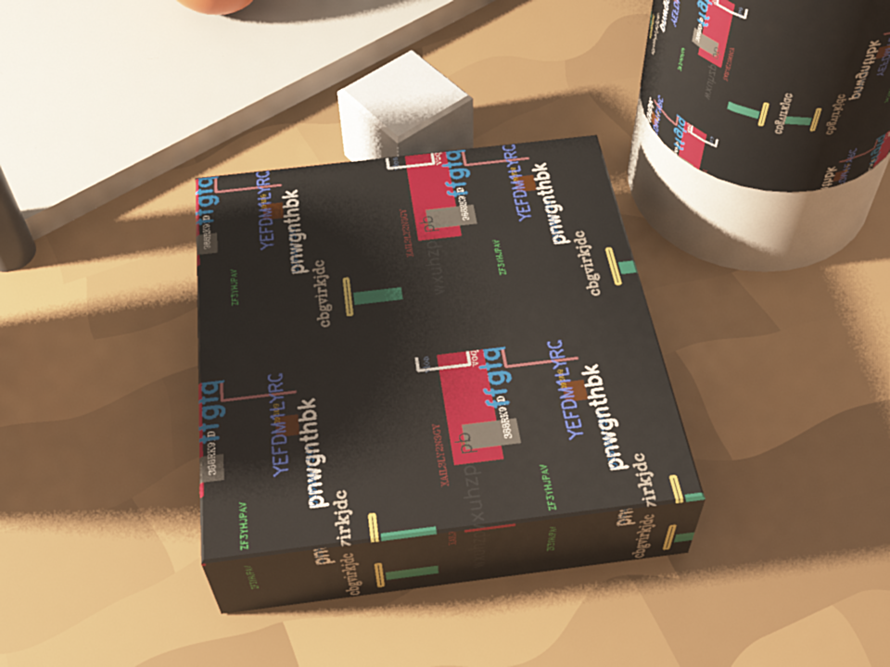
<question>Is the box at (428, 377) less than 180 millimeters from the camera?</question>
<answer>no</answer>
<question>For this image, determine the depth of the cube at (404, 112). Answer in mm.</question>
<answer>approximately 420 millimeters</answer>
<question>How far from the cube at (404, 112) is the spot at pixel (620, 386), in mm?</question>
<answer>approximately 133 millimeters</answer>
<question>The spot at pixel (184, 102) or the spot at pixel (69, 663), which one's closer?</question>
<answer>the spot at pixel (69, 663)</answer>
<question>I'd like the distance from the camera to the spot at pixel (727, 51). Answer in mm.</question>
<answer>approximately 353 millimeters</answer>
<question>Guess how far the spot at pixel (461, 480) is from the lens. Answer in mm.</question>
<answer>approximately 333 millimeters</answer>
<question>camera to the spot at pixel (773, 86) distance pls
Answer in mm.</question>
<answer>approximately 354 millimeters</answer>
<question>depth of the spot at pixel (629, 433)
Answer in mm.</question>
<answer>approximately 341 millimeters</answer>
